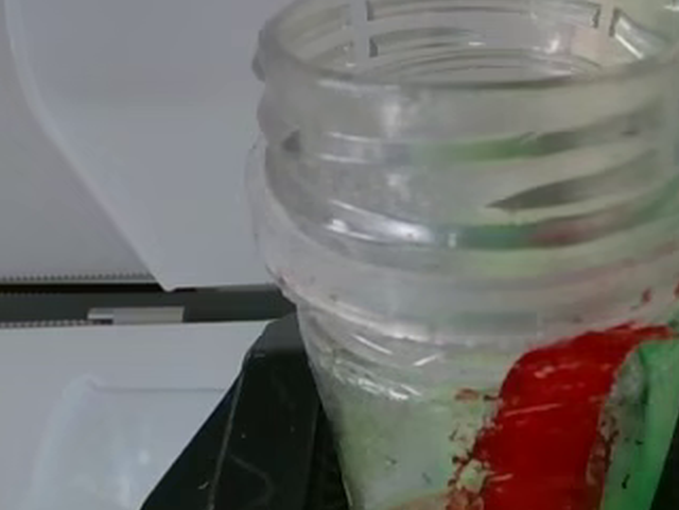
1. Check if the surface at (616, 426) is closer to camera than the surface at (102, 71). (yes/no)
yes
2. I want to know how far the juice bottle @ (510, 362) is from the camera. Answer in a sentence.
From the viewpoint of this photo, the juice bottle @ (510, 362) is 5.8 cm away.
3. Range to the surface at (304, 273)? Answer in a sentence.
From where the picture was taken, the surface at (304, 273) is about 6.4 cm away.
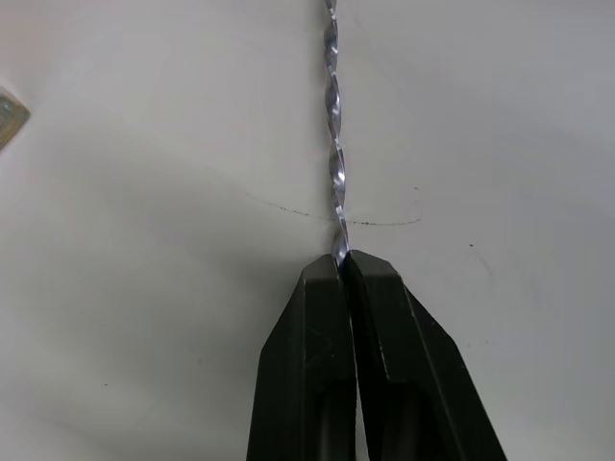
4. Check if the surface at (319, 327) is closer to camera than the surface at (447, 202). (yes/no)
yes
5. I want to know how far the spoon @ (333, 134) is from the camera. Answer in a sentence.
From the viewpoint of this photo, the spoon @ (333, 134) is 10.6 cm away.
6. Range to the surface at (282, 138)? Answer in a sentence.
From where the picture was taken, the surface at (282, 138) is about 10.8 cm away.
